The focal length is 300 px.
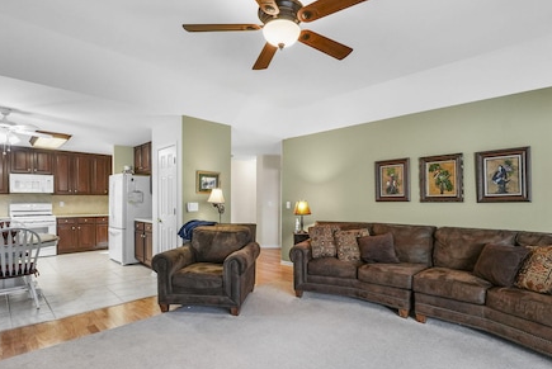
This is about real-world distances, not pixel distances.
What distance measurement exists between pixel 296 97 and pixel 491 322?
3724 mm

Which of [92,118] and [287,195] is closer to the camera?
[92,118]

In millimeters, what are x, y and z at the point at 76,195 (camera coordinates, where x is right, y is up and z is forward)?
(-5073, -332, 7693)

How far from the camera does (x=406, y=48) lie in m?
3.31

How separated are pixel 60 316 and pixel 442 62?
5167 millimetres

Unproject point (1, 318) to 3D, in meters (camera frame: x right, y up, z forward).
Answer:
(-2.91, -1.44, 3.10)

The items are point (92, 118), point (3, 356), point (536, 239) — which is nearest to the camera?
point (3, 356)

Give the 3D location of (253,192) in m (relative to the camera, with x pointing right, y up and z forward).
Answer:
(-0.68, -0.27, 8.98)

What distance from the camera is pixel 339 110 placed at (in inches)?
194

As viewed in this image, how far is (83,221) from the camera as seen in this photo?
23.5 feet

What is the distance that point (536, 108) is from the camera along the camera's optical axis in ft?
11.0

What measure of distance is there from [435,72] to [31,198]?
27.9ft

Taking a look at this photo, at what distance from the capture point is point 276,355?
2330 millimetres

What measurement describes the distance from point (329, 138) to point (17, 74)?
4.18 metres

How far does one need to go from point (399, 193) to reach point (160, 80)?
3.58m

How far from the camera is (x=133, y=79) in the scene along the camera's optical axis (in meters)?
3.75

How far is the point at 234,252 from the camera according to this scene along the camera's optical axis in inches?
139

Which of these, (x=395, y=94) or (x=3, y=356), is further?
(x=395, y=94)

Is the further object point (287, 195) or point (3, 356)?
point (287, 195)

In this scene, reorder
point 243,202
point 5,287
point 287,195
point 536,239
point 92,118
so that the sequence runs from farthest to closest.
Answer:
point 243,202
point 287,195
point 92,118
point 5,287
point 536,239

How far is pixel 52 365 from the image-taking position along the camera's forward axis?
86.1 inches

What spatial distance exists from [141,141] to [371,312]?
5.53 m

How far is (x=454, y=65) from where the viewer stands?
11.9 feet
